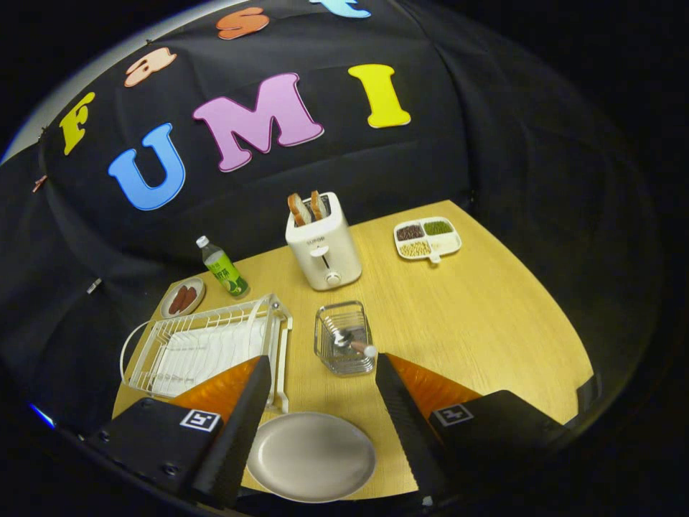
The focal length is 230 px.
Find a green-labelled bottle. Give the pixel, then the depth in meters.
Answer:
(222, 268), 0.490 meters

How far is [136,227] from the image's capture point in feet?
2.00

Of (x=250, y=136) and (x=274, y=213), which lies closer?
(x=250, y=136)

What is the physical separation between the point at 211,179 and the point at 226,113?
0.25 m

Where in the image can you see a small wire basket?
(344, 337)

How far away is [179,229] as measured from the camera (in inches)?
26.15

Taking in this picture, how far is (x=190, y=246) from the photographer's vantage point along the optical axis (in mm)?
711

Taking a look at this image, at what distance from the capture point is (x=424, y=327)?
1.132 feet

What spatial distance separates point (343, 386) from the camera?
0.973 ft

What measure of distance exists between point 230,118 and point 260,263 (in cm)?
51.8

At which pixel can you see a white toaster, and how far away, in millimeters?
(324, 247), 414 millimeters

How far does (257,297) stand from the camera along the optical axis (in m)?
0.53

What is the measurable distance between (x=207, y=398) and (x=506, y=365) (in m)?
0.35

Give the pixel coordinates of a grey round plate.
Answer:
(311, 457)

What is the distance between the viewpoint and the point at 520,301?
311 millimetres

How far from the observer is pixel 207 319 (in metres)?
0.49

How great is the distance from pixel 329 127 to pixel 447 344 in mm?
675

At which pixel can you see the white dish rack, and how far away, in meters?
[203, 349], 0.410 meters

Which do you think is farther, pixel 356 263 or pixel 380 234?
pixel 380 234

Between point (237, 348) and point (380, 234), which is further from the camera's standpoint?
point (380, 234)

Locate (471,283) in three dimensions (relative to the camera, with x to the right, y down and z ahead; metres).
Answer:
(0.234, 0.050, 0.383)

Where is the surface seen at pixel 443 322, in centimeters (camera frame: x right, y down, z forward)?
(16.0, 11.5, 33.9)

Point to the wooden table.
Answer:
(469, 323)
